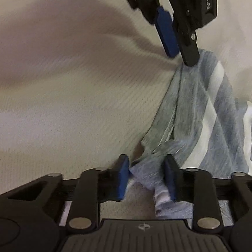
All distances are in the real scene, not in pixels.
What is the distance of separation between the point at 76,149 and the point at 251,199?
0.117 metres

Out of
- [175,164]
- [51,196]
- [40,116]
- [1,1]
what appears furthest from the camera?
[1,1]

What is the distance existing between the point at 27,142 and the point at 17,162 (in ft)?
0.054

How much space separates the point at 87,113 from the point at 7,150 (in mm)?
67

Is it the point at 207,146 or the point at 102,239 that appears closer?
the point at 102,239

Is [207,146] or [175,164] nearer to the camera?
[175,164]

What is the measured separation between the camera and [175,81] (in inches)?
7.42

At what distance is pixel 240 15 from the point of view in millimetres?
270

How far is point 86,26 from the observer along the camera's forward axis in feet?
0.653

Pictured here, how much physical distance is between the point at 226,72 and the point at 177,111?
93 millimetres

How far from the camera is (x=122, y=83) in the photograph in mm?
179

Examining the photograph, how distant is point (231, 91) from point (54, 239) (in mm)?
198

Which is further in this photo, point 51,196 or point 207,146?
point 207,146

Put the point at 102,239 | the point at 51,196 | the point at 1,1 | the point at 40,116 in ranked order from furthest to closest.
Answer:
the point at 1,1, the point at 40,116, the point at 51,196, the point at 102,239

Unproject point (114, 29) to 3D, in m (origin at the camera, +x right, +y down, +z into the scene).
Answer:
(-0.013, -0.097, 0.204)

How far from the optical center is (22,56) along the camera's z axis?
0.564 feet

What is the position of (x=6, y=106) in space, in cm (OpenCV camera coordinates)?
(-9.4, -1.3, 15.1)

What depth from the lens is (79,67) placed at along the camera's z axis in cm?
17.8

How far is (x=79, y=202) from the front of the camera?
0.071m

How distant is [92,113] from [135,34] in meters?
0.100

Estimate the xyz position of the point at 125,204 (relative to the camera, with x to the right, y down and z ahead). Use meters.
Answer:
(-0.001, 0.053, 0.140)

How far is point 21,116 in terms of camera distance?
0.494 ft

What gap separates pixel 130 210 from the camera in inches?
5.46
